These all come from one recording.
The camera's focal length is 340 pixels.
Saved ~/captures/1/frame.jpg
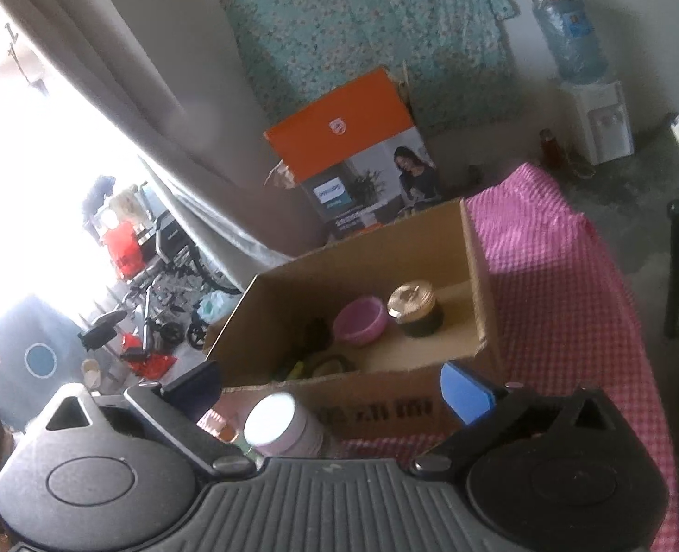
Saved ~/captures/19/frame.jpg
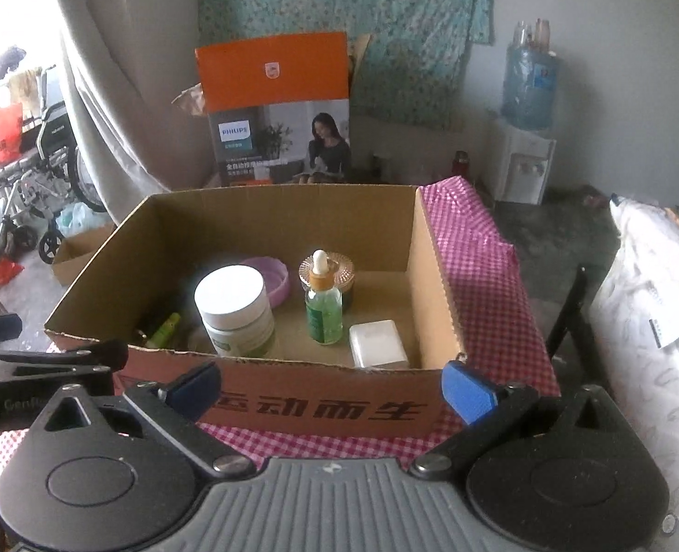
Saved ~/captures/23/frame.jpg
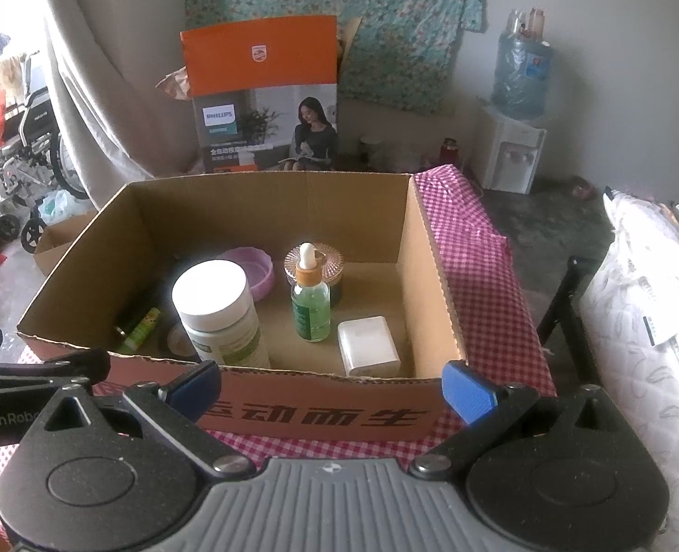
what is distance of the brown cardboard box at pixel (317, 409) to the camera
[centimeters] Approx. 18.2 cm.
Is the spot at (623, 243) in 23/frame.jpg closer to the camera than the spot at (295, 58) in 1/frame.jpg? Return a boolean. True
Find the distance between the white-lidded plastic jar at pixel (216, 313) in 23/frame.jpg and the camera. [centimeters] Approx. 18.3 cm.
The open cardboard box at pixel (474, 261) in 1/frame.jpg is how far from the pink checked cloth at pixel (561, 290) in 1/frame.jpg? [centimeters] Approx. 13.0 cm.
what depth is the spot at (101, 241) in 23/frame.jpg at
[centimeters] Approx. 26.0 cm.
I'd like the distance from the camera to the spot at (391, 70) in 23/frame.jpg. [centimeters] Approx. 127.6 cm.
